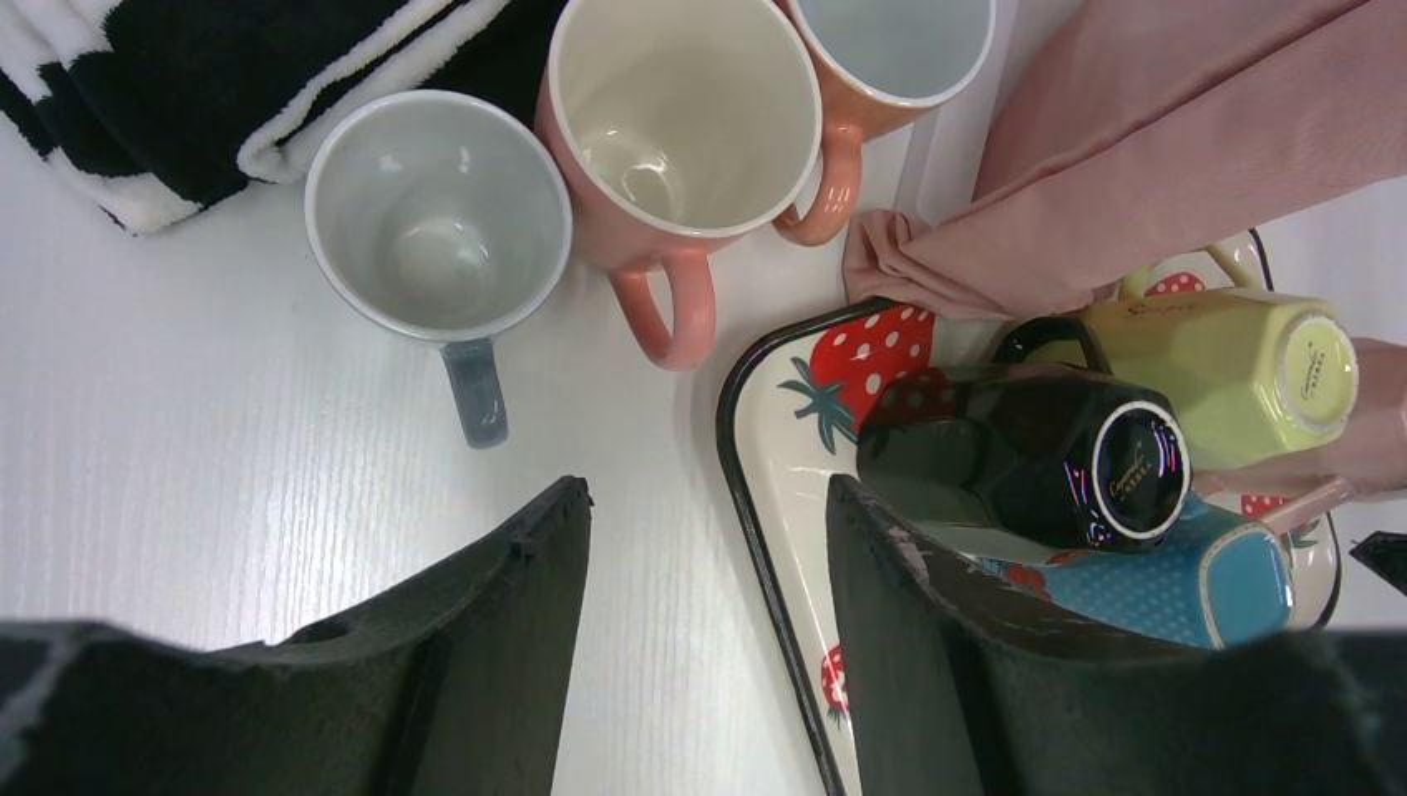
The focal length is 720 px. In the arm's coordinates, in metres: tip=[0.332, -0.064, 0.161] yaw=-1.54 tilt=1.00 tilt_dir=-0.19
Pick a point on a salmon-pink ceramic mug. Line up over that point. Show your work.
Salmon-pink ceramic mug: at (681, 92)
Spot straight below the gripper: (587, 474)
Offset right in the image: about 0.023 m
Offset up in the image: about 0.138 m
Image right, in the arm's axes = (cos(yaw), sin(yaw)) = (cos(-1.54), sin(-1.54)) = (0.031, -1.000)
Image up, in the arm's axes = (-sin(yaw), cos(yaw)) = (1.000, 0.031)
Move = offset right * image right + offset up * image up = 0.023 * (0.031, -1.000) + 0.138 * (1.000, 0.031) = (0.139, -0.019) m
New position = tip + move = (0.332, -0.064) + (0.139, -0.019) = (0.471, -0.083) m
Distance to move = sqrt(0.139^2 + (-0.019)^2) = 0.140 m
Lined up before the move (within 0.02 m)? 0.140 >= 0.02, so no
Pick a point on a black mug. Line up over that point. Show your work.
Black mug: at (1022, 455)
Spot straight below the gripper: (587, 474)
Offset right in the image: about 0.133 m
Offset up in the image: about 0.007 m
Image right, in the arm's axes = (cos(yaw), sin(yaw)) = (cos(-1.54), sin(-1.54)) = (0.031, -1.000)
Image up, in the arm's axes = (-sin(yaw), cos(yaw)) = (1.000, 0.031)
Move = offset right * image right + offset up * image up = 0.133 * (0.031, -1.000) + 0.007 * (1.000, 0.031) = (0.011, -0.133) m
New position = tip + move = (0.332, -0.064) + (0.011, -0.133) = (0.343, -0.197) m
Distance to move = sqrt(0.011^2 + (-0.133)^2) = 0.133 m
Lined up before the move (within 0.02 m)? 0.133 >= 0.02, so no
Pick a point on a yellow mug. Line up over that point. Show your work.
Yellow mug: at (1243, 349)
Spot straight below the gripper: (587, 474)
Offset right in the image: about 0.232 m
Offset up in the image: about 0.047 m
Image right, in the arm's axes = (cos(yaw), sin(yaw)) = (cos(-1.54), sin(-1.54)) = (0.031, -1.000)
Image up, in the arm's axes = (-sin(yaw), cos(yaw)) = (1.000, 0.031)
Move = offset right * image right + offset up * image up = 0.232 * (0.031, -1.000) + 0.047 * (1.000, 0.031) = (0.054, -0.231) m
New position = tip + move = (0.332, -0.064) + (0.054, -0.231) = (0.386, -0.295) m
Distance to move = sqrt(0.054^2 + (-0.231)^2) = 0.237 m
Lined up before the move (within 0.02 m)? 0.237 >= 0.02, so no
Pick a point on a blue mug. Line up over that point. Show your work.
Blue mug: at (1203, 596)
Spot straight below the gripper: (587, 474)
Offset right in the image: about 0.209 m
Offset up in the image: about -0.045 m
Image right, in the arm's axes = (cos(yaw), sin(yaw)) = (cos(-1.54), sin(-1.54)) = (0.031, -1.000)
Image up, in the arm's axes = (-sin(yaw), cos(yaw)) = (1.000, 0.031)
Move = offset right * image right + offset up * image up = 0.209 * (0.031, -1.000) + (-0.045) * (1.000, 0.031) = (-0.039, -0.210) m
New position = tip + move = (0.332, -0.064) + (-0.039, -0.210) = (0.293, -0.274) m
Distance to move = sqrt((-0.039)^2 + (-0.210)^2) = 0.214 m
Lined up before the move (within 0.02 m)? 0.214 >= 0.02, so no
